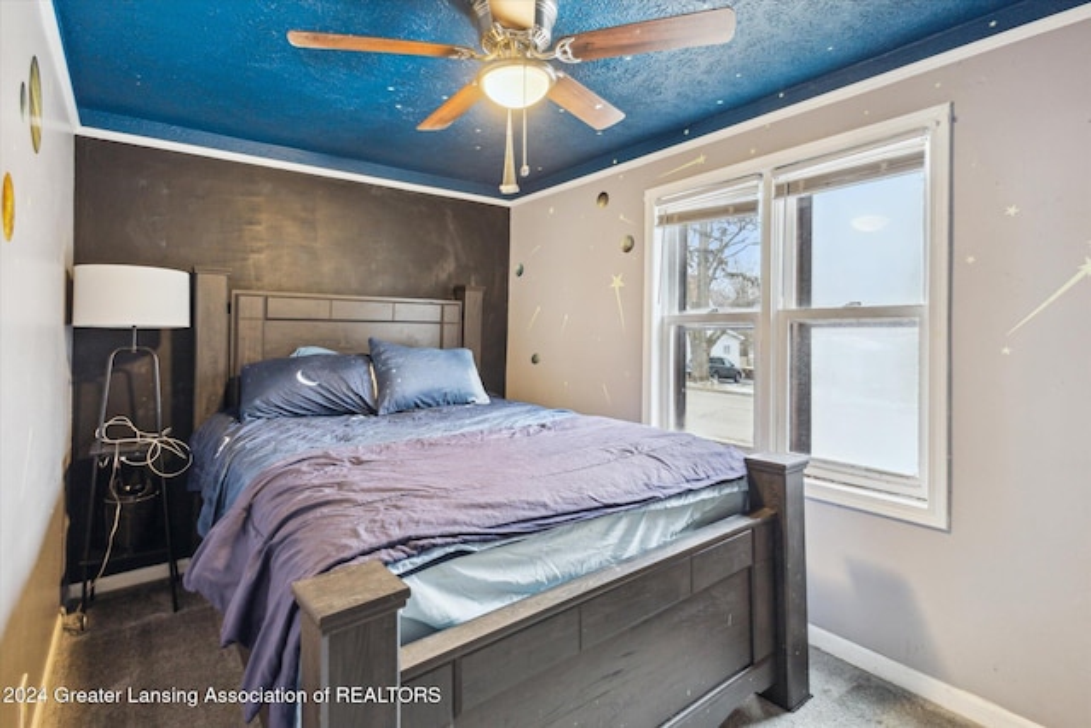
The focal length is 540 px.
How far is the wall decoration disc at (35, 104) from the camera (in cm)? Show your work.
Edges: (35, 56), (35, 152)
Physical size ≈ 28.5 cm
Apparent size = 152 − 56 = 96 px
Distance from the camera = focal length × physical size / apparent size = 540 × 28.5 / 96 = 160.3 cm
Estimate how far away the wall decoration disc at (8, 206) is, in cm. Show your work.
Edges: (7, 172), (7, 242)
Physical size ≈ 16.0 cm
Apparent size = 242 − 172 = 70 px
Distance from the camera = focal length × physical size / apparent size = 540 × 16.0 / 70 = 123.4 cm
